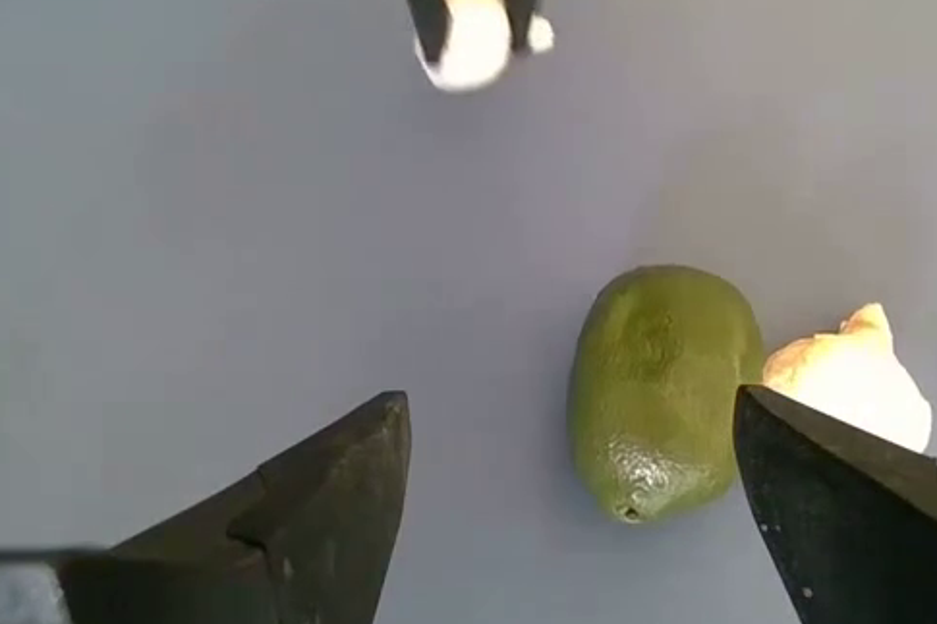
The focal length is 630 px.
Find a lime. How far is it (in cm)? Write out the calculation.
Location: (661, 389)
Edges: (628, 522), (691, 269)
Size in the image = √((691 − 628)² + (522 − 269)²) = 261 px
Real size ≈ 6.7 cm
Distance from the camera = focal length × real size / size in the image = 630 × 6.7 / 261 = 16.2 cm
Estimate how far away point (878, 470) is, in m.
0.073
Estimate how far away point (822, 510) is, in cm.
7.9
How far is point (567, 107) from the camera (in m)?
0.246
